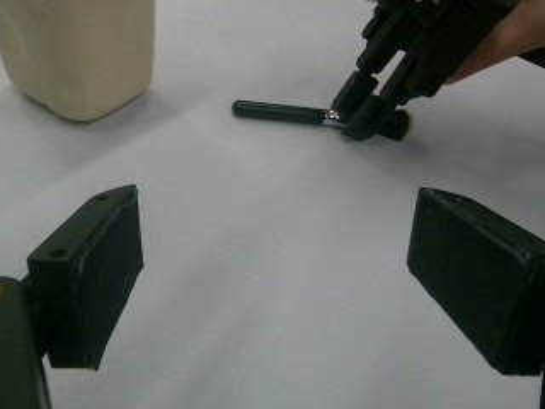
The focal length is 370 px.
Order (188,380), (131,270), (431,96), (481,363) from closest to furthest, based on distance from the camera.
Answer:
(131,270) < (188,380) < (481,363) < (431,96)

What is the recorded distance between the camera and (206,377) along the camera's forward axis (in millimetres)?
161

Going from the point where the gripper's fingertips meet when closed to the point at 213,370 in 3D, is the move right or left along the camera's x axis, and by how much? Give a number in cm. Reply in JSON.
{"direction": "left", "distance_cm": 2.6}

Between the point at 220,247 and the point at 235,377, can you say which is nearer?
the point at 235,377

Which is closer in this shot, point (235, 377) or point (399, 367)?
point (235, 377)

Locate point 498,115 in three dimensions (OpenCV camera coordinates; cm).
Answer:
(22.5, -9.0, 39.2)

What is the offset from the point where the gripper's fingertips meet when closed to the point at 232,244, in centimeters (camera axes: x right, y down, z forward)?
(-2.3, 1.6, 9.7)

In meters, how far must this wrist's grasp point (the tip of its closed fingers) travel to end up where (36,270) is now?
0.07

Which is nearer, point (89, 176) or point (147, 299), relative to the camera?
point (147, 299)

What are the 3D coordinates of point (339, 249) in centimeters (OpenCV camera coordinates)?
(4.0, 2.7, 22.9)

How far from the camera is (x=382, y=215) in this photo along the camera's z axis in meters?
0.26

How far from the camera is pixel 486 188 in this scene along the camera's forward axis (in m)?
0.31

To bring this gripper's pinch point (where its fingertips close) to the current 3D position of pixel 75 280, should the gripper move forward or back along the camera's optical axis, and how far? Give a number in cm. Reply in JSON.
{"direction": "back", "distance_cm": 4.8}

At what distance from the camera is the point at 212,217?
219mm

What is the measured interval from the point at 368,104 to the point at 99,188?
0.20m

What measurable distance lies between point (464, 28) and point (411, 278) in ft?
0.51

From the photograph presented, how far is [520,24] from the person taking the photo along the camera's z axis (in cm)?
25.1

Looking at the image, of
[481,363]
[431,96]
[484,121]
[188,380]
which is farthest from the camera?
[484,121]

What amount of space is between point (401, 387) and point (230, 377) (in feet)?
0.27

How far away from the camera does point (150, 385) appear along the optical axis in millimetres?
152

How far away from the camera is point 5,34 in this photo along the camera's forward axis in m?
0.20

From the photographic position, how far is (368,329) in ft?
0.65

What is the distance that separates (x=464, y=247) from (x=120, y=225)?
8.0cm

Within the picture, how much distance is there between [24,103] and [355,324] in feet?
0.84

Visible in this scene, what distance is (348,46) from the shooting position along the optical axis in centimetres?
41.8

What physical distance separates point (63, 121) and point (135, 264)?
0.628 feet

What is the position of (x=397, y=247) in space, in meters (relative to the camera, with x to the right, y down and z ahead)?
(0.078, 0.027, 0.242)
